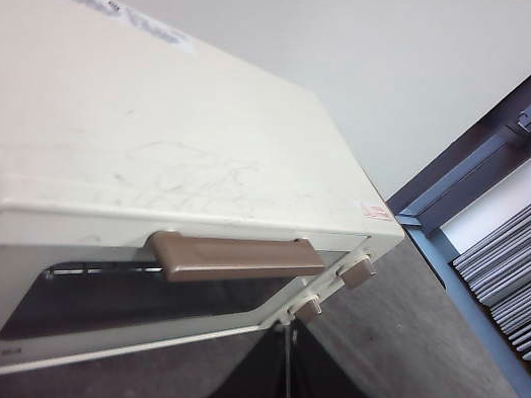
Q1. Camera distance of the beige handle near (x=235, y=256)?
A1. About 272 mm

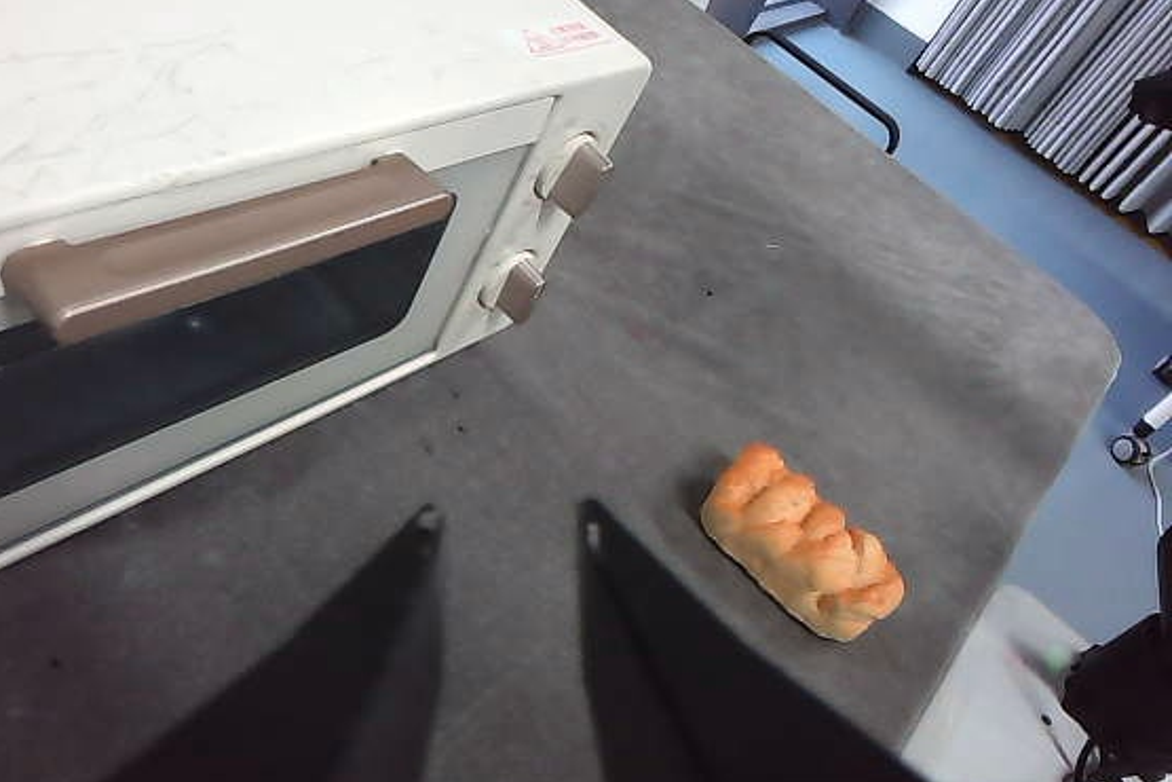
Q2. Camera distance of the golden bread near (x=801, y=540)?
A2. About 485 mm

